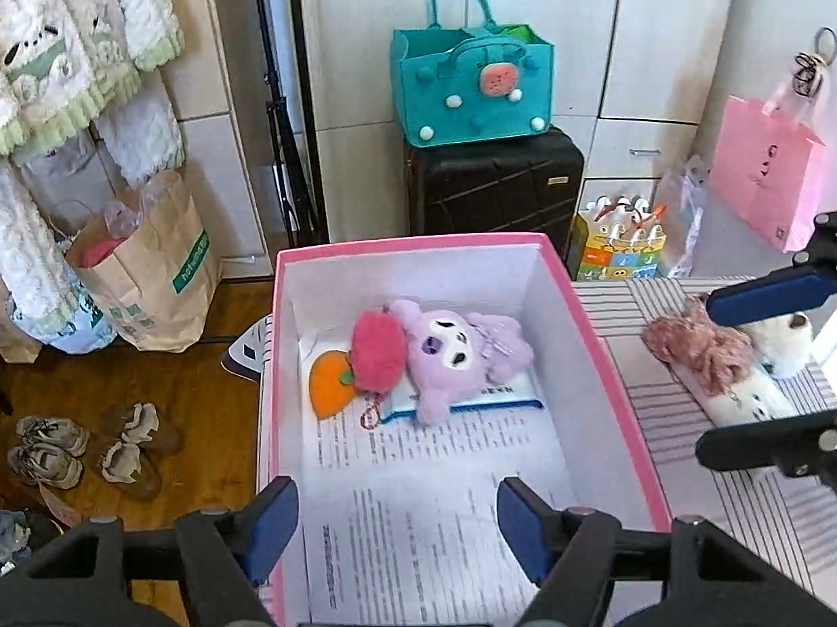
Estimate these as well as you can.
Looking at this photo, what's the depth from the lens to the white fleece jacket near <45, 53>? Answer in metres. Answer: ~0.495 meters.
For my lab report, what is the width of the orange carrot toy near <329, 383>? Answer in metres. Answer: ~0.036 meters.
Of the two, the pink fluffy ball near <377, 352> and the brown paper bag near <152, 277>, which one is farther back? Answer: The brown paper bag.
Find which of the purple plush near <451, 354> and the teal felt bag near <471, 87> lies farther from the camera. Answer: The teal felt bag.
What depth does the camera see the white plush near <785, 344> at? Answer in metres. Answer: ~0.376 meters.
